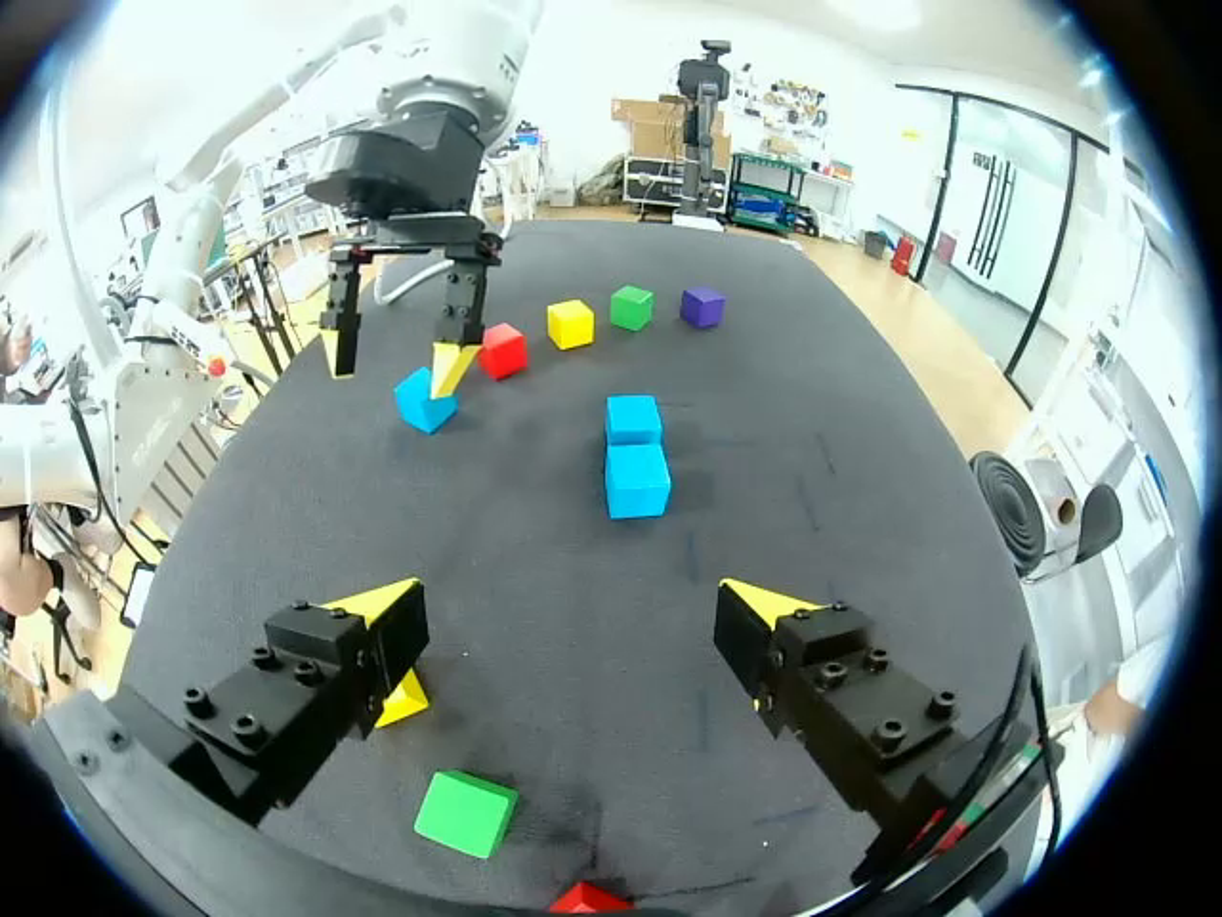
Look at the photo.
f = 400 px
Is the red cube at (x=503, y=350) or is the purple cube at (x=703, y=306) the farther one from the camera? purple cube
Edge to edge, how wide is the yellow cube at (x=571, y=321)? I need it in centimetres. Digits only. 4.1
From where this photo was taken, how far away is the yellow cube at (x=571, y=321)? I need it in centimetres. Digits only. 32.6
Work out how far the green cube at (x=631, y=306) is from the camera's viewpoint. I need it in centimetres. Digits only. 35.0
